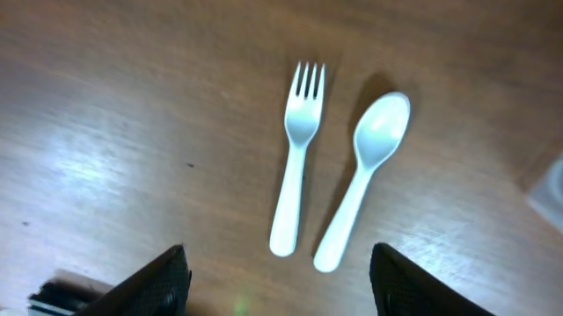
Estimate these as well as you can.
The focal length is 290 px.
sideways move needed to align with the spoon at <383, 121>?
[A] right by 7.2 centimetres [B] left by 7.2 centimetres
A
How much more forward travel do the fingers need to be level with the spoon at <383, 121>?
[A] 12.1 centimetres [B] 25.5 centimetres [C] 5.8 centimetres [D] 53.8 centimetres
A
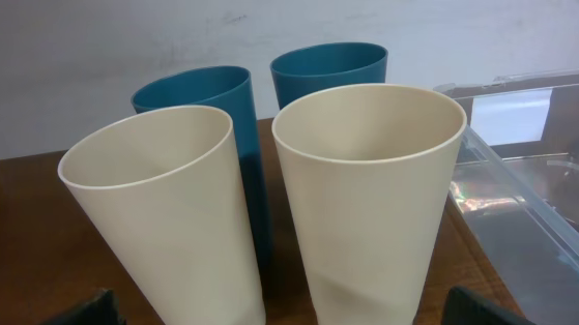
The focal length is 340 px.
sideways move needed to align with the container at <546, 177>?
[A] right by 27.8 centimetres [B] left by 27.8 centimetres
A
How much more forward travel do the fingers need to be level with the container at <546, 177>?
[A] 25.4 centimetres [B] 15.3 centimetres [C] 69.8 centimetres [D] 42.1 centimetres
A
